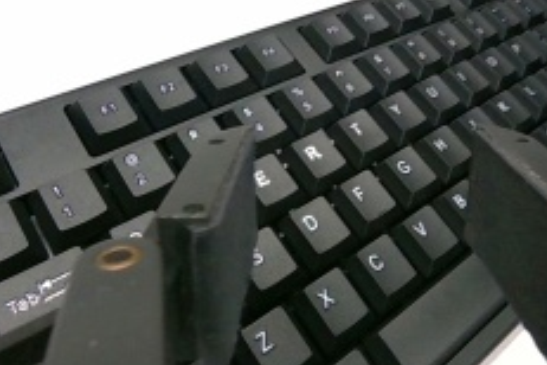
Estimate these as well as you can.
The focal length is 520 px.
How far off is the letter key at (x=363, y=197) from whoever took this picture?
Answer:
6.0 in
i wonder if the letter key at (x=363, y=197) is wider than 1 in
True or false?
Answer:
False
